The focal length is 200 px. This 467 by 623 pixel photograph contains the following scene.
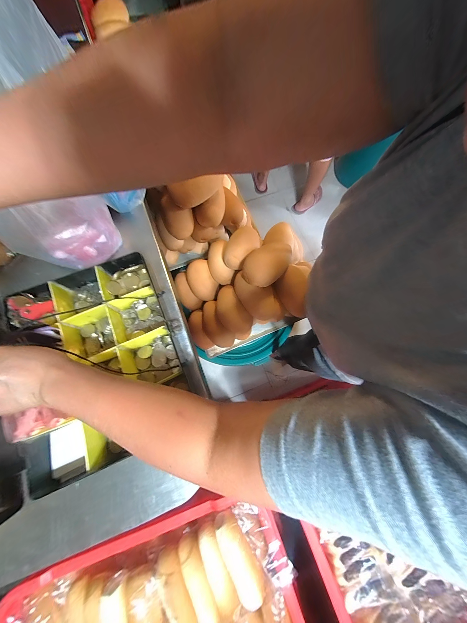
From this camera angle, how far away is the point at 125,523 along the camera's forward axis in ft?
0.96

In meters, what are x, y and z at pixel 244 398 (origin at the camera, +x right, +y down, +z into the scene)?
(0.058, 0.469, 1.083)

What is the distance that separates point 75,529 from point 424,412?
456 millimetres

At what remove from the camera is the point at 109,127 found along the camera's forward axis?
0.422 feet

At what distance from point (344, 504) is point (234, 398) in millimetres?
1030

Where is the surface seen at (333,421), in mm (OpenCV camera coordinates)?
(68, 75, 139)

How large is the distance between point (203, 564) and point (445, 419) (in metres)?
0.48

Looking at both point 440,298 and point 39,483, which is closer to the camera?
point 440,298

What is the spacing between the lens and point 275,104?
0.451 feet

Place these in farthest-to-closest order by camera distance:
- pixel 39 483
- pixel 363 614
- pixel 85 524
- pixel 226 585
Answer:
pixel 363 614 → pixel 226 585 → pixel 85 524 → pixel 39 483

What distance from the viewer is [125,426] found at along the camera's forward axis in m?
0.21

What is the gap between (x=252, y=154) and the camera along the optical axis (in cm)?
16.8

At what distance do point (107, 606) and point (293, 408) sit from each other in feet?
1.66

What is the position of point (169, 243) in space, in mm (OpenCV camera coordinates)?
(-190, -201, 598)

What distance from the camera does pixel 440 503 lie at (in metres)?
0.09

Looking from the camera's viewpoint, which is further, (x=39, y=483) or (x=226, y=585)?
(x=226, y=585)

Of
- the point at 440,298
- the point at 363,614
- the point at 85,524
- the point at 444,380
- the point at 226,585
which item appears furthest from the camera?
the point at 363,614

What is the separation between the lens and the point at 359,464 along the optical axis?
0.12 metres

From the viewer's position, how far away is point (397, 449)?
0.11m

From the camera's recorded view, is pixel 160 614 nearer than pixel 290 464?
No

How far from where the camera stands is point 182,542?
1.232 feet

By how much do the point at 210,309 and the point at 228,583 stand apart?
53.9 cm

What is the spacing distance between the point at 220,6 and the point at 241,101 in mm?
44
